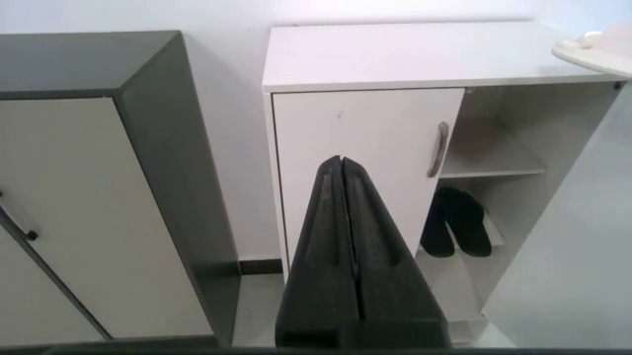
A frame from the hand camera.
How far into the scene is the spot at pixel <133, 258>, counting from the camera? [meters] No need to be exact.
0.56

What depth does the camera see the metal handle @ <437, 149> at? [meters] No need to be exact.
0.44

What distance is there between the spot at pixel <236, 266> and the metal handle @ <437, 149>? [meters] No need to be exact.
0.73

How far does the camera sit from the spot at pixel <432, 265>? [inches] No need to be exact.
35

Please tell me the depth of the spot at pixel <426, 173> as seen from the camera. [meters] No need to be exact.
0.48

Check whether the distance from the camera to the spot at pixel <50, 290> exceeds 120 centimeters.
no

